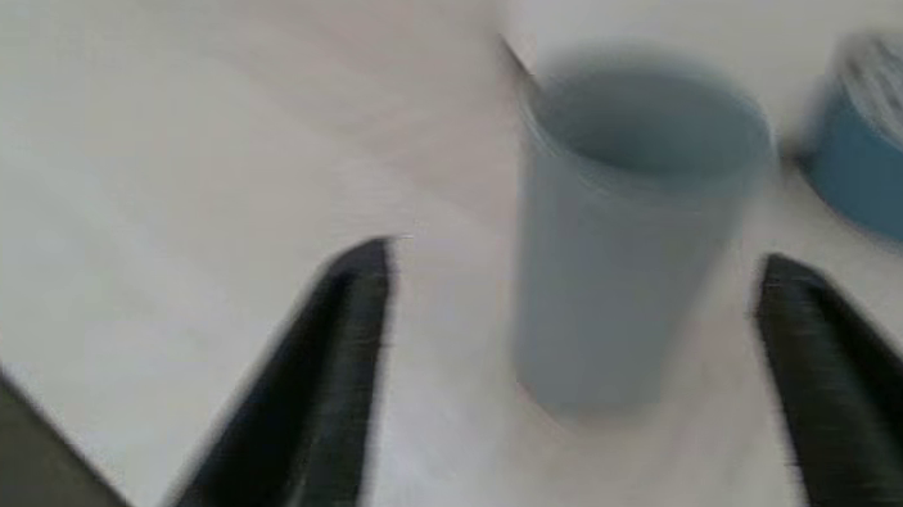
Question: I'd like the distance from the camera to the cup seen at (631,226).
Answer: 0.254 m

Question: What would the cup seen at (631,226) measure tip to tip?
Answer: 0.135 m

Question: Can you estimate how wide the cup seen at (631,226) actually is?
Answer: 0.070 m

